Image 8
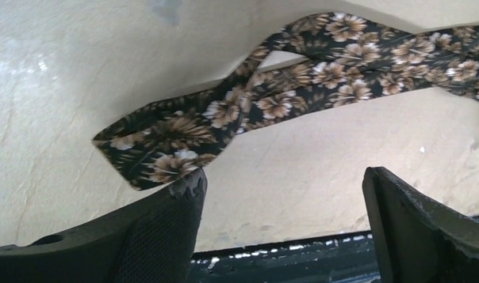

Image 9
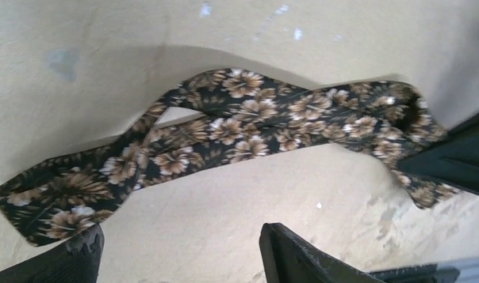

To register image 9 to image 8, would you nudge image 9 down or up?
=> Up.
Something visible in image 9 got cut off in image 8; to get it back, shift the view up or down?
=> Up.
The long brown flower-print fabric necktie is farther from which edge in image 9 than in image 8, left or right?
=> Right.
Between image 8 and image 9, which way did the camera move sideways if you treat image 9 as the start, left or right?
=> Left.
